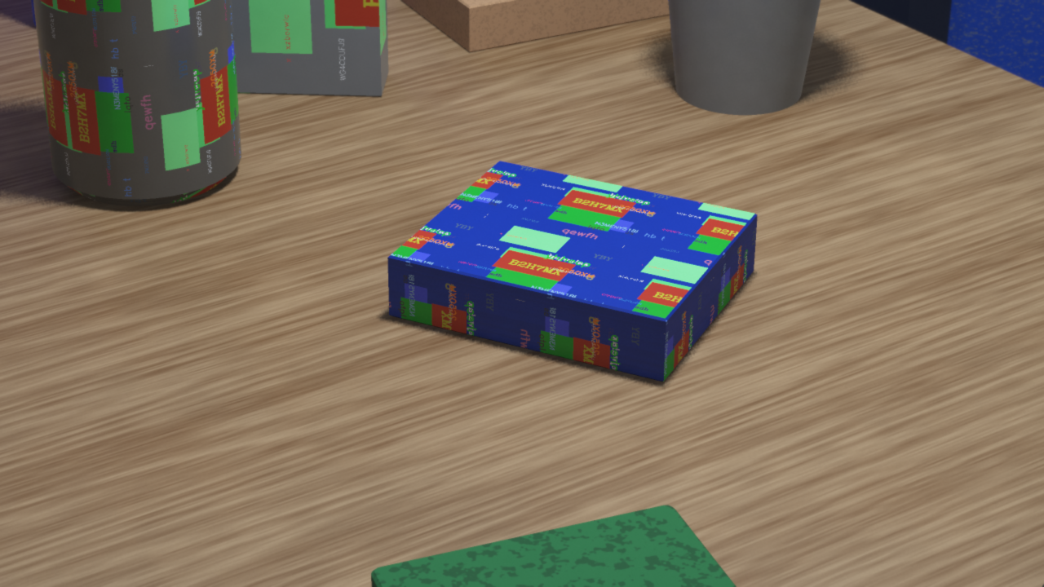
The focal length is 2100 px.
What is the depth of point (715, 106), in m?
0.955
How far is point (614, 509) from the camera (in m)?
0.676
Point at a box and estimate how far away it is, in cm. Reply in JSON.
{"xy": [574, 268], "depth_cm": 76.7}
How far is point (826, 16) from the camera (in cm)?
106.4
